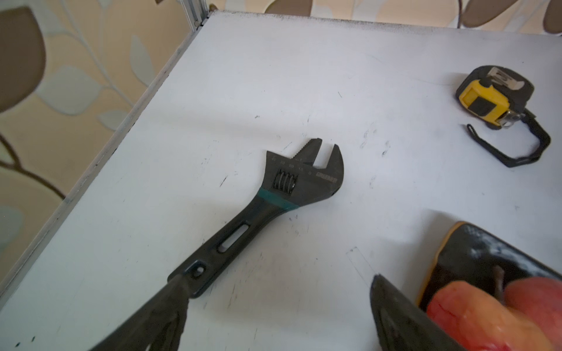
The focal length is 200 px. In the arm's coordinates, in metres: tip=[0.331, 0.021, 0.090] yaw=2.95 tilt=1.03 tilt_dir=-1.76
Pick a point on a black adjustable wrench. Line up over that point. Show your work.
Black adjustable wrench: at (273, 206)
Going straight down, the gripper lands at: (280, 297)
Error right in the image ≈ -0.006 m
Error up in the image ≈ 0.069 m
Image right, in the arm's axes = (cos(yaw), sin(yaw)) = (cos(2.95), sin(2.95)) = (-0.982, 0.190)
Image up, in the arm's axes = (-sin(yaw), cos(yaw)) = (-0.190, -0.982)
Move = error right * image right + error up * image up = -0.006 * (-0.982, 0.190) + 0.069 * (-0.190, -0.982) = (-0.007, -0.069) m
Goal = tip + move = (0.331, 0.021) + (-0.007, -0.069) = (0.324, -0.048) m
Distance to move = sqrt((-0.007)^2 + (-0.069)^2) = 0.069 m
Lined up before moving (within 0.02 m)? 0.069 >= 0.02, so no
